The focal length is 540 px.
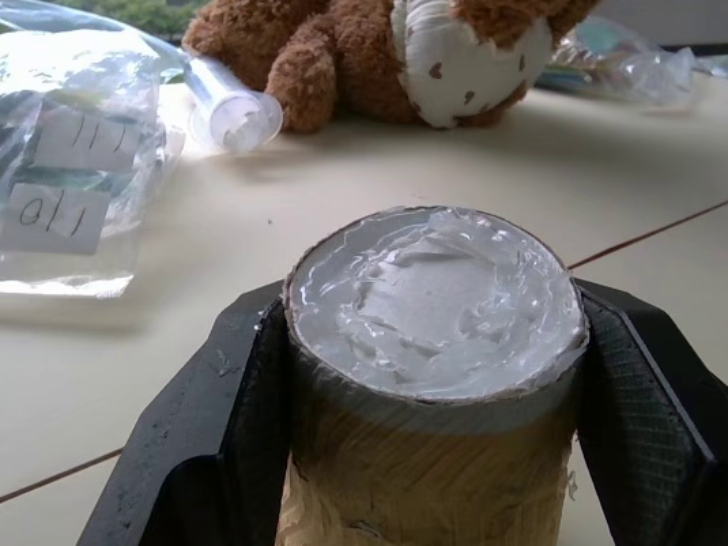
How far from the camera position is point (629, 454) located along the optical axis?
2.85 inches

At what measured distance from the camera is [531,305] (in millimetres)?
86

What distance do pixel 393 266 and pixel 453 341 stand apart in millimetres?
21

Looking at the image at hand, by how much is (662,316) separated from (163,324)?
17.3 centimetres

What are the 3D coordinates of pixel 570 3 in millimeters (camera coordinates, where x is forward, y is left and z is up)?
(380, -150, 196)

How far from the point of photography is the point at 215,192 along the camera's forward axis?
0.295 metres

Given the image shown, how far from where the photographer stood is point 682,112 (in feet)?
1.603

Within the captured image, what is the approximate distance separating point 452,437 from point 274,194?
0.242 m

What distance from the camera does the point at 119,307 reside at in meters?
0.211

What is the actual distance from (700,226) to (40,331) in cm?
32.0

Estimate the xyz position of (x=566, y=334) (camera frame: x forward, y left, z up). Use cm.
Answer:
(8.0, -3.0, -0.9)

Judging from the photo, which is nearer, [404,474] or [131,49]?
[404,474]

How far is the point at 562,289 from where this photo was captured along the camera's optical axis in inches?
3.48

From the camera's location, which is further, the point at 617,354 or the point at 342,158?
the point at 342,158

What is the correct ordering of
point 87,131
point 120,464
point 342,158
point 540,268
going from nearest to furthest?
point 120,464 < point 540,268 < point 87,131 < point 342,158

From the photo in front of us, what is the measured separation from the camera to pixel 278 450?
0.271 ft

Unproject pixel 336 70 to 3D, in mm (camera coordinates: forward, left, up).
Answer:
(377, 19, 143)

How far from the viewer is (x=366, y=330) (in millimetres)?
83

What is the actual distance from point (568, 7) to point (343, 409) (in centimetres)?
40.5

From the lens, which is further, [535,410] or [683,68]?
[683,68]

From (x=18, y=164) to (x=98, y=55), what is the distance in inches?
2.65

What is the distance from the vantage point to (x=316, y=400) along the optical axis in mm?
79

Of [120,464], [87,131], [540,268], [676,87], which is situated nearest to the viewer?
[120,464]
